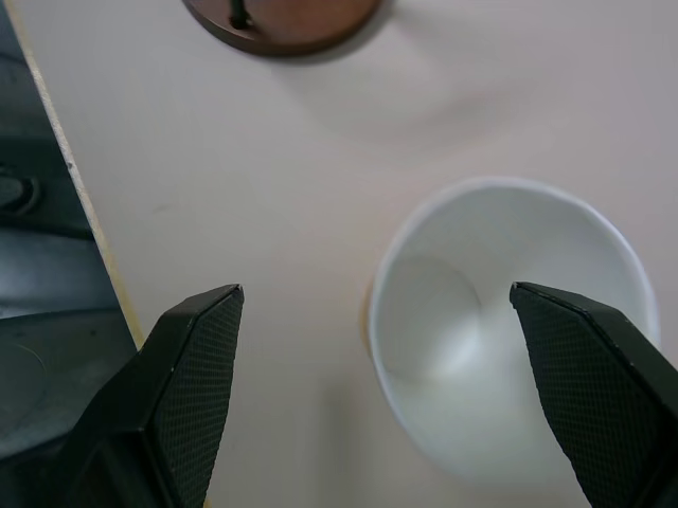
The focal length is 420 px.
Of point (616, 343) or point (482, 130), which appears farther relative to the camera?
point (482, 130)

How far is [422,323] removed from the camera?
178 mm

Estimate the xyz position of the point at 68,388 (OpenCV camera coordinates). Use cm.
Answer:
(-19.1, 9.8, 29.9)

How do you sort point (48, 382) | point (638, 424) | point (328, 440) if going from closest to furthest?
point (638, 424) < point (328, 440) < point (48, 382)

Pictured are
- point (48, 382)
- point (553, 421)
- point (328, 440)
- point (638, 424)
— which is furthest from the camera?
point (48, 382)

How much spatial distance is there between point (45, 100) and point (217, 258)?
10.5cm

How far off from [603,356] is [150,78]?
198 millimetres

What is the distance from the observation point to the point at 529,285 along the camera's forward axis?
9.9cm

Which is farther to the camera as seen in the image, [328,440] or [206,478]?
[328,440]

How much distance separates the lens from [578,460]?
7.5 cm

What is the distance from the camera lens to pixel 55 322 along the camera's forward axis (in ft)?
1.010

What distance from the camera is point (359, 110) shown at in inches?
7.67

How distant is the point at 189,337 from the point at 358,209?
0.127m

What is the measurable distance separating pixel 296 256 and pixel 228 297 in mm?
91

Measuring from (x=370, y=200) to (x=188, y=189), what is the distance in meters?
0.080

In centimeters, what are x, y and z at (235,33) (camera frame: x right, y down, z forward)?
(-4.3, -9.8, 18.4)

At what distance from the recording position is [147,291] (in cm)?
17.6

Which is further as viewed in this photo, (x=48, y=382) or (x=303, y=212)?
(x=48, y=382)

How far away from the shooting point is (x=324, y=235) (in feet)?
0.607

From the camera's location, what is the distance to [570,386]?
7.8 centimetres

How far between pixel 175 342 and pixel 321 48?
167mm

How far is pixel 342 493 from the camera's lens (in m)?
0.163

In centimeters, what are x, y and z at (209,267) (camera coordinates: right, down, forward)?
(-5.3, 0.6, 17.9)
